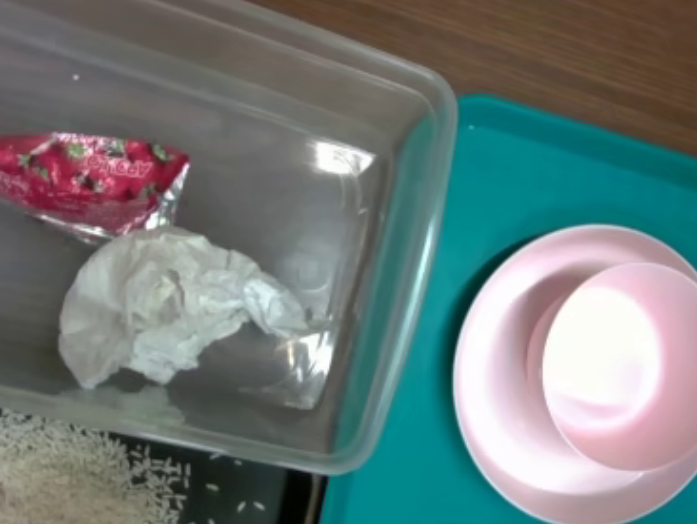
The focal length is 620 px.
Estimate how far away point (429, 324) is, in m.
0.381
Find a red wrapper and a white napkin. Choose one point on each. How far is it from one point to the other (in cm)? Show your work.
Red wrapper: pixel (96, 181), depth ~ 32.1 cm
White napkin: pixel (166, 292), depth ~ 31.1 cm
Gap in the image plane ~ 7.1 cm
Depth gap = 32.1 - 31.1 = 1.0 cm
Distance = sqrt(gap in the image plane**2 + depth gap**2) = sqrt(7.1**2 + 1.0**2) = 7.2 cm
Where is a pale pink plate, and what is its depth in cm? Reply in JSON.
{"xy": [553, 483], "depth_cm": 38.8}
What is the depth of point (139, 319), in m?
0.303
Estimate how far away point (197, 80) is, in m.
0.347
